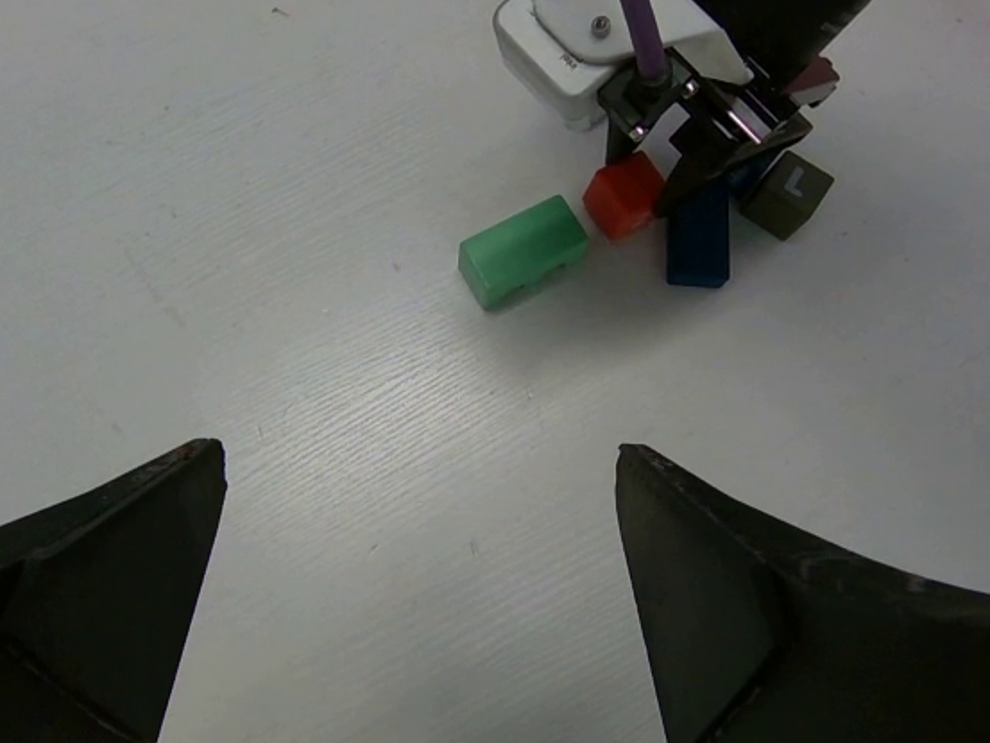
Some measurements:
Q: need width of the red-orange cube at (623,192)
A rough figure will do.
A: 0.04m.
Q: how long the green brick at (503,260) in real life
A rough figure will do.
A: 0.06m.
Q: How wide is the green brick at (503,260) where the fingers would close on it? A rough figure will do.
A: 0.04m.
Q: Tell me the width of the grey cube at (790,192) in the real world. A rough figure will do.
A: 0.03m.
